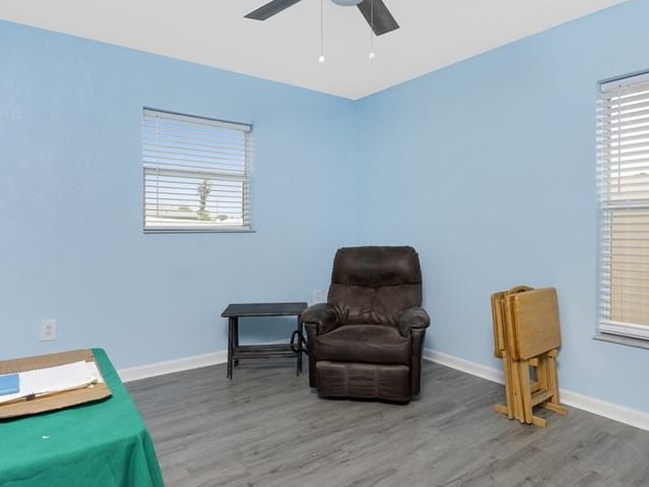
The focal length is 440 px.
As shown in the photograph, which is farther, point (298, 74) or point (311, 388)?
point (298, 74)

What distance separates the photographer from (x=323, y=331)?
3.13 m

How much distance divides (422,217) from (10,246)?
10.2ft

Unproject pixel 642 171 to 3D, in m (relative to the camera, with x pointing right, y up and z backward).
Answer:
(1.94, 0.44, -2.57)

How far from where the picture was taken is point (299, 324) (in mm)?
3493

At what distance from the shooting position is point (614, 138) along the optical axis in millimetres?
2675

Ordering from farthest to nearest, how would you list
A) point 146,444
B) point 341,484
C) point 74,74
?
point 74,74 > point 341,484 > point 146,444

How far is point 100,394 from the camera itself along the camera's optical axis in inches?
48.1

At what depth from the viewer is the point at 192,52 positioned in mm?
3384

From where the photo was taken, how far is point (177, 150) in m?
3.63

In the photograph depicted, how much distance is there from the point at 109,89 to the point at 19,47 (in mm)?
560

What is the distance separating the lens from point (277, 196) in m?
4.10

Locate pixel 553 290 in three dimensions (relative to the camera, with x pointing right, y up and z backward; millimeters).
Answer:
(1517, -306, -2840)

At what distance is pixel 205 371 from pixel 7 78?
8.16 ft

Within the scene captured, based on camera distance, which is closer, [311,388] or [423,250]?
[311,388]

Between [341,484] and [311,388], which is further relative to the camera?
[311,388]

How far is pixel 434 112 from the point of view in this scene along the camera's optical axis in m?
3.75

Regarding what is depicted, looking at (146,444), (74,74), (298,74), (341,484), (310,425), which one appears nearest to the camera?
(146,444)

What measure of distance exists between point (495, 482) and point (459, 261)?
186 centimetres

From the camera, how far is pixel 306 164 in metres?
4.27

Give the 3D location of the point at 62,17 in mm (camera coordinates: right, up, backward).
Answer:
(-1685, 1460, -2848)

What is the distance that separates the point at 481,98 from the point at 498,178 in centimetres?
66

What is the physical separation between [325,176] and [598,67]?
2.49 meters
